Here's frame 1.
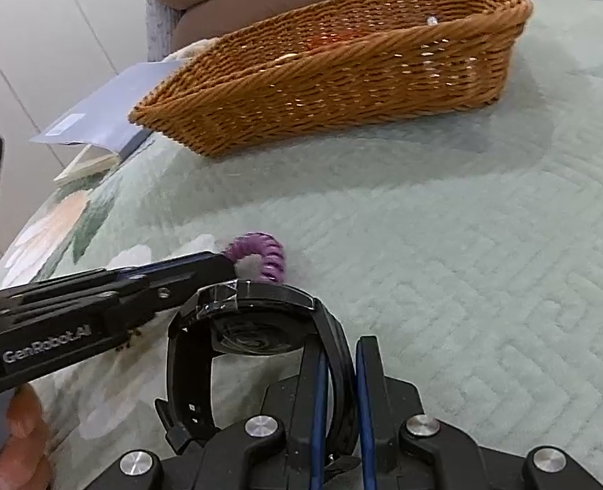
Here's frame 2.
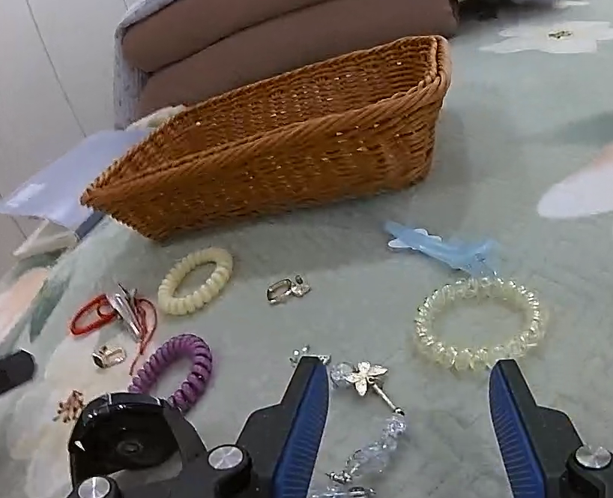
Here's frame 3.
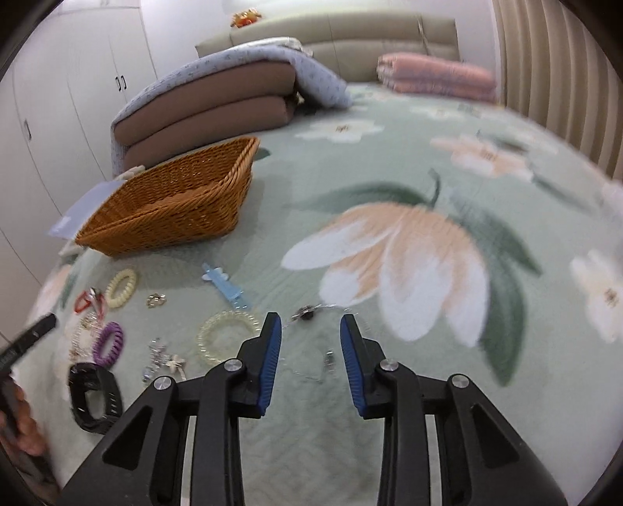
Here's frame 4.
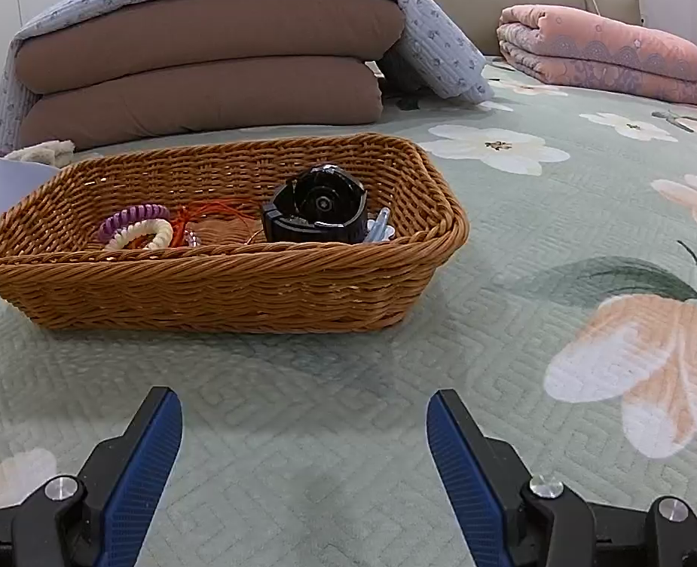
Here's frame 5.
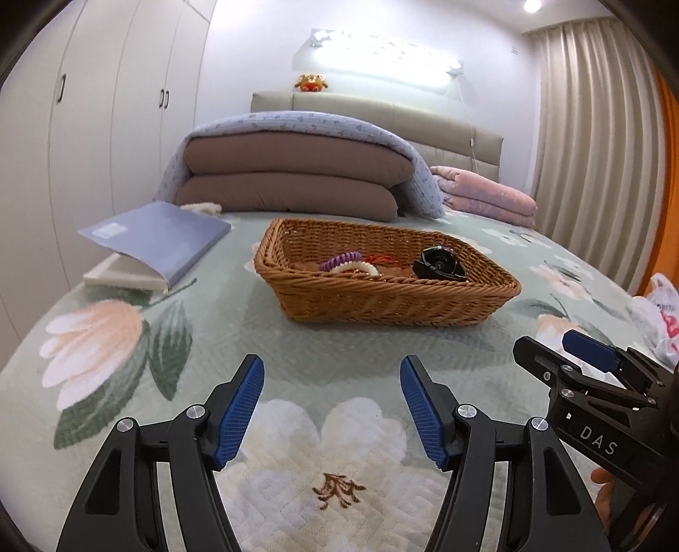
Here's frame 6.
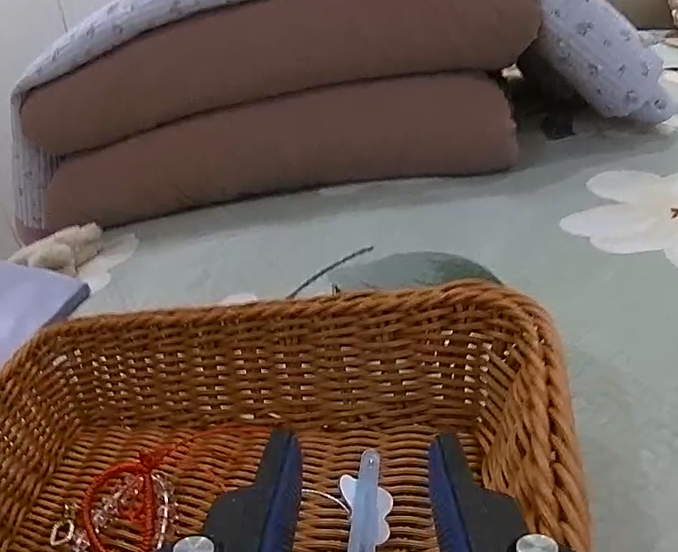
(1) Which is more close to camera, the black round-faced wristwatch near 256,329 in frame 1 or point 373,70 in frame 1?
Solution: The nearer to the camera, of the black round-faced wristwatch near 256,329 in frame 1 and point 373,70 in frame 1, is the black round-faced wristwatch near 256,329 in frame 1.
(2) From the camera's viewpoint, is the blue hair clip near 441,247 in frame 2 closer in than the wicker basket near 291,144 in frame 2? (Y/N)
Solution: Y
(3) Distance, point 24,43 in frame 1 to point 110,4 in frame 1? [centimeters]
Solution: Point 24,43 in frame 1 and point 110,4 in frame 1 sit about 42.1 centimetres from each other.
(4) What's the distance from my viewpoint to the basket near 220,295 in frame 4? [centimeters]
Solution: The basket near 220,295 in frame 4 has a depth from the camera of 21.9 centimetres.
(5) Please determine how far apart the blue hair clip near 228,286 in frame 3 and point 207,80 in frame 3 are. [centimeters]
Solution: The distance from the blue hair clip near 228,286 in frame 3 to point 207,80 in frame 3 is 64.7 centimetres.
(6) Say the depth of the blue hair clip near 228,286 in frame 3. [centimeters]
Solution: The blue hair clip near 228,286 in frame 3 lies at roughly 19.8 centimetres from the camera.
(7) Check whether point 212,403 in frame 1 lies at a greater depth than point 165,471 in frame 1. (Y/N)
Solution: Y
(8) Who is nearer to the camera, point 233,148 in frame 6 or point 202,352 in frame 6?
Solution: Measured from the camera, the closer of point 233,148 in frame 6 and point 202,352 in frame 6 is point 202,352 in frame 6.
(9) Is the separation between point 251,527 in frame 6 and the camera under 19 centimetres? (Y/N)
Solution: Y
